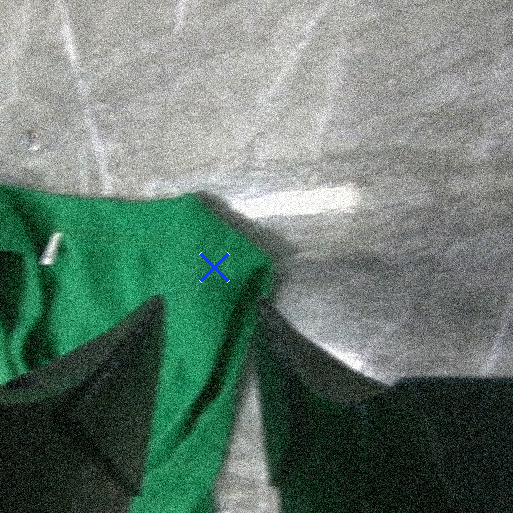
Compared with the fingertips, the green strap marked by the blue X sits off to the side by 2 millimeters right.
